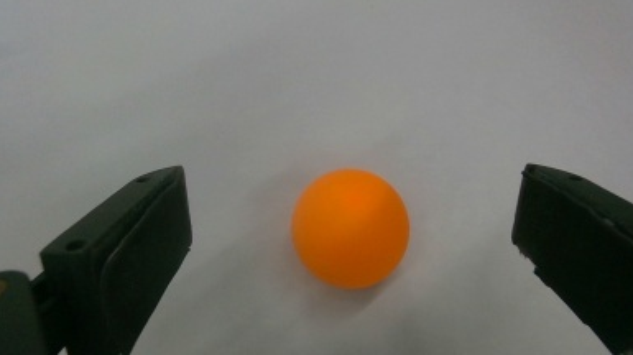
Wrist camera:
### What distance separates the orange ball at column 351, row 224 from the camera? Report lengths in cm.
10.9

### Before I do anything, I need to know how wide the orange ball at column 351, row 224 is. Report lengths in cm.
3.8

